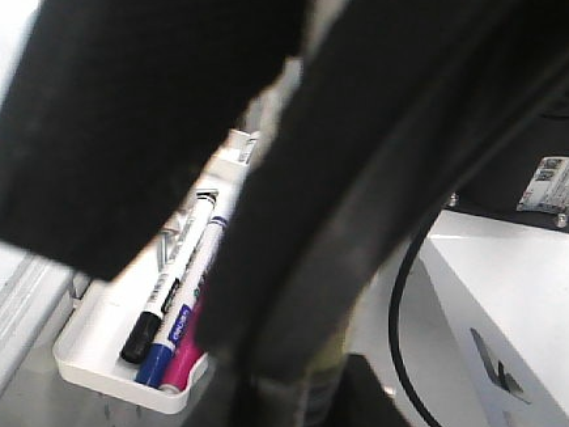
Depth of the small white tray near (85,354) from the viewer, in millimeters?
407 mm
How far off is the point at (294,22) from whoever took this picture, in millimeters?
77 mm
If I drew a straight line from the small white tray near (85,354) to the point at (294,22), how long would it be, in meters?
0.371 m
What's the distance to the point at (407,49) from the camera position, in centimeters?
4.8 cm
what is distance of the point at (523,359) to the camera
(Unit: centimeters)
38.0 cm
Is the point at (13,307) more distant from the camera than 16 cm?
Yes
